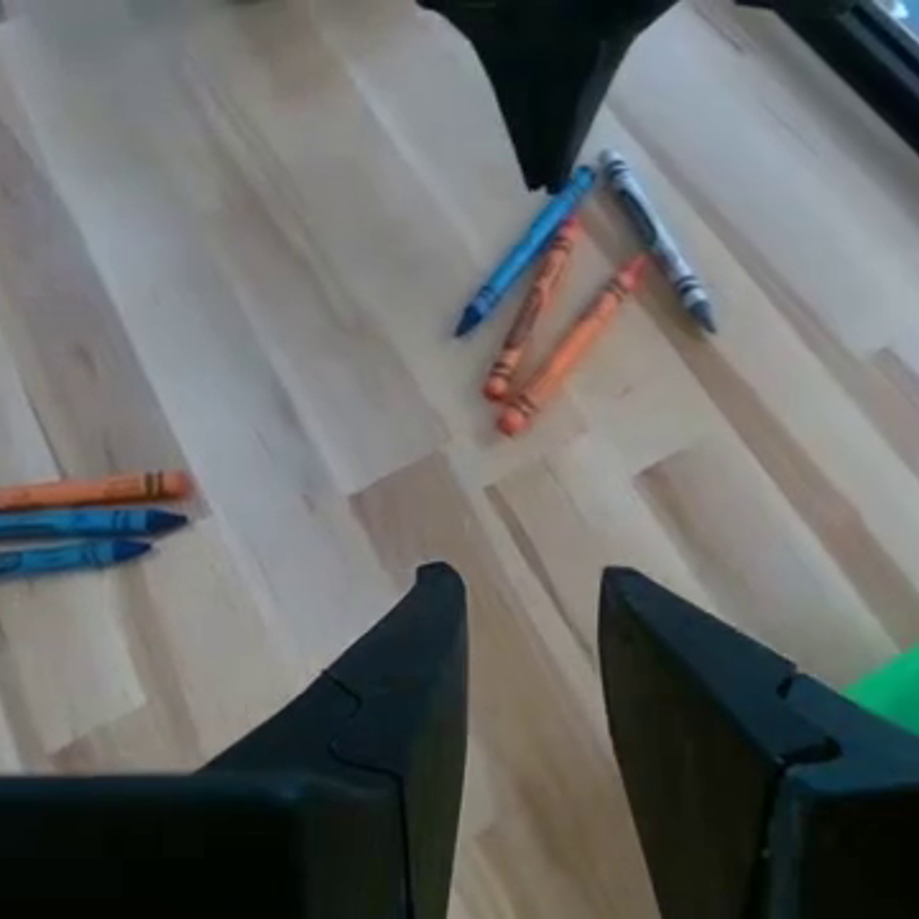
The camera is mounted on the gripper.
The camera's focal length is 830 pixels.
<question>So, the blue crayon at 565,205 or the orange crayon at 588,330, which would you say is farther from the gripper's fingertips?</question>
<answer>the blue crayon</answer>
<question>Moving the grey crayon at 629,190 toward the orange crayon at 588,330: up or down, as seen in the picture?</question>
<answer>down</answer>
<question>to avoid bumping into the grey crayon at 629,190, should the gripper go left or right?</question>
<answer>left</answer>
